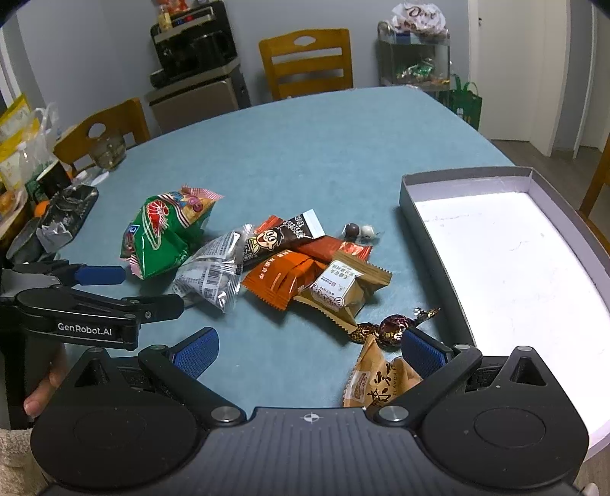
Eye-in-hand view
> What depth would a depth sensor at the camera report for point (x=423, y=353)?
4.1 inches.
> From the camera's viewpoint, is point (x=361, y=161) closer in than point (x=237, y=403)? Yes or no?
No.
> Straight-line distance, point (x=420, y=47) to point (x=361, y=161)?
51.6 inches.
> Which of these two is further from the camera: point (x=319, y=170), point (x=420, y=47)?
Point (x=420, y=47).
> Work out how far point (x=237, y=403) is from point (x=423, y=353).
6.1 inches.
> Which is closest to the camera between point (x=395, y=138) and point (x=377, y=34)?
Point (x=395, y=138).
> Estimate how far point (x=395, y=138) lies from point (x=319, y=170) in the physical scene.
5.8 inches.
